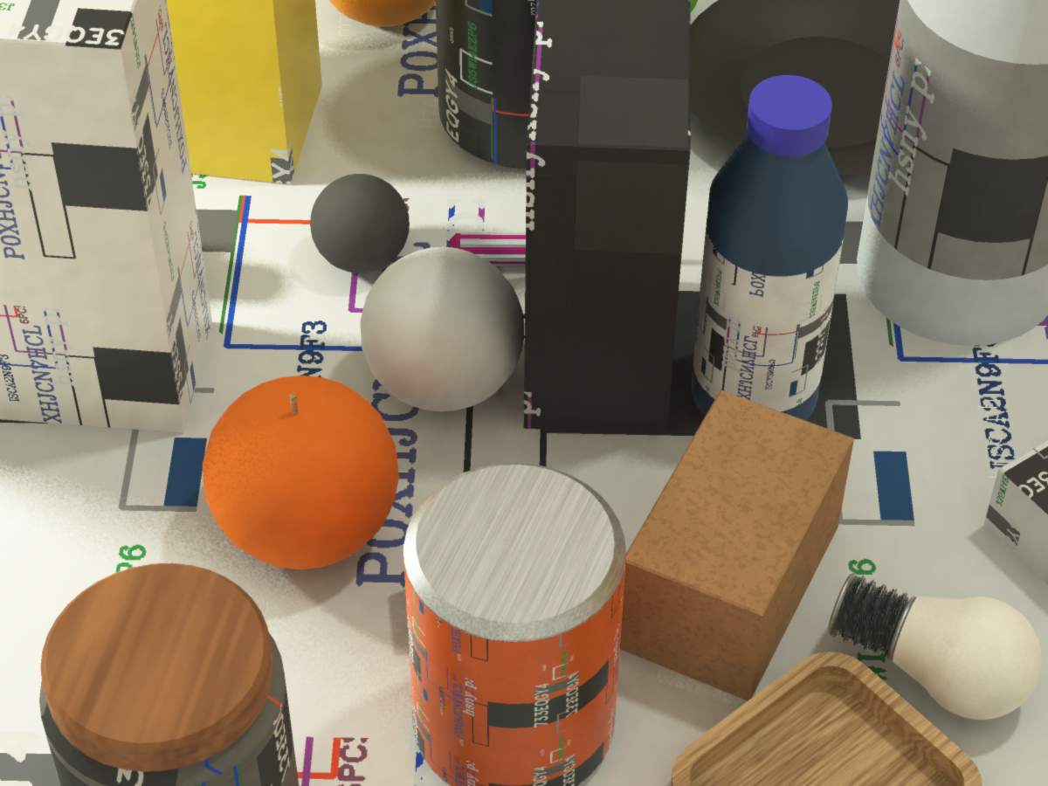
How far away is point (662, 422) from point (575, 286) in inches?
3.37

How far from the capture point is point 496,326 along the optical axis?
888mm

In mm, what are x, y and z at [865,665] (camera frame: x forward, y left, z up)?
(827, -126, -100)

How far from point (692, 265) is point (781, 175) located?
16.3 centimetres

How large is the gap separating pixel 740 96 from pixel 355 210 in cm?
21.0

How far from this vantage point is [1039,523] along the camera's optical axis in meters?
0.86

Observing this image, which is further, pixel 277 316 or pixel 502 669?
pixel 277 316

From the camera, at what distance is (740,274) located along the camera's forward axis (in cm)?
85.5

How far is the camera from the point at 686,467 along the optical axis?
2.746 feet

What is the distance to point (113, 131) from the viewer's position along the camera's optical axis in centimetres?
79.6

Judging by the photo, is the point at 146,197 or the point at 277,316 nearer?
the point at 146,197

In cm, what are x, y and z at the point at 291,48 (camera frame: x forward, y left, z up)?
(98.4, 10.2, 15.1)

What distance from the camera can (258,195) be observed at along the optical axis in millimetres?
1012

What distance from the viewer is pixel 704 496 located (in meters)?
0.83

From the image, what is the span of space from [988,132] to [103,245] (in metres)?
0.34

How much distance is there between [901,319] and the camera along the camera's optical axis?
95.8 cm

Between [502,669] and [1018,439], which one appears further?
[1018,439]
